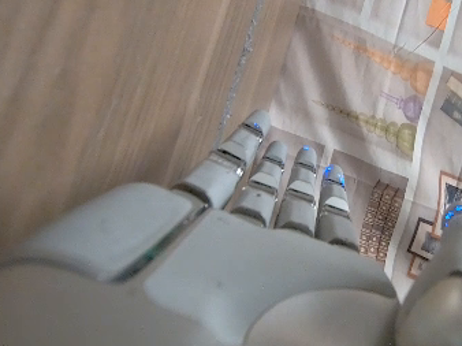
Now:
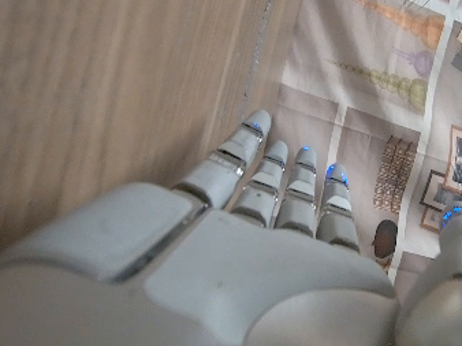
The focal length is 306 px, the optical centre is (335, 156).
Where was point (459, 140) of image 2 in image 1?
[449, 186]
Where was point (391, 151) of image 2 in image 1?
[378, 196]
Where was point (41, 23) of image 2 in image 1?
out of view
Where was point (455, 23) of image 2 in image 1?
[445, 70]
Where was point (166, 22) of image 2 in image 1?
[71, 123]
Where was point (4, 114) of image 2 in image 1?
out of view
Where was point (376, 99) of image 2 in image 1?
[363, 142]
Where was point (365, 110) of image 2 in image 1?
[352, 153]
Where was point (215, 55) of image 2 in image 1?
[161, 129]
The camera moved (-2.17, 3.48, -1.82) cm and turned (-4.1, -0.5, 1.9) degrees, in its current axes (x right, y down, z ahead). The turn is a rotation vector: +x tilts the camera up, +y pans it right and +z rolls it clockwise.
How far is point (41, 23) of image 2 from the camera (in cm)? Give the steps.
In image 1: out of view, so can't triangulate
Estimated depth ≈ 7.0 cm
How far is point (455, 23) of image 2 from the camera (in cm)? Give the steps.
In image 1: (445, 70)
Lens distortion: small, but non-square pixels can throw off triangulation
Estimated depth ≈ 58.6 cm
